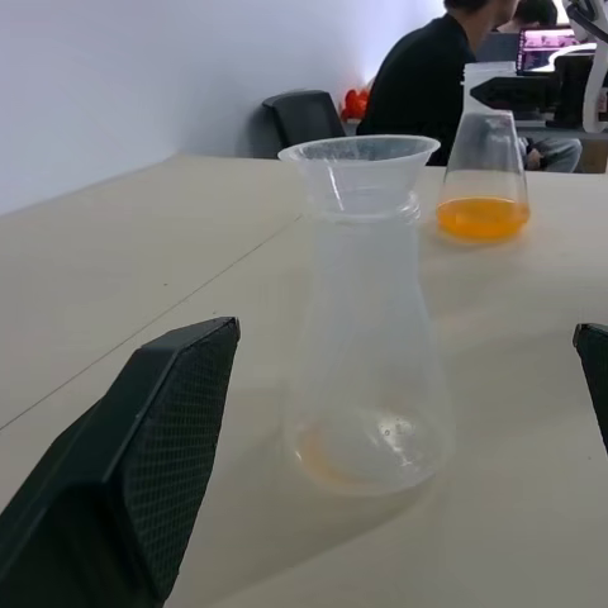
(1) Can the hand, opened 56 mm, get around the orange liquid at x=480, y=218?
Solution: Yes.
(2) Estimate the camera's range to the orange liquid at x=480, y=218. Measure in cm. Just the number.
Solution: 43.5
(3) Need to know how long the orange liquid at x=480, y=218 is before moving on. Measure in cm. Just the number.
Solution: 8.0
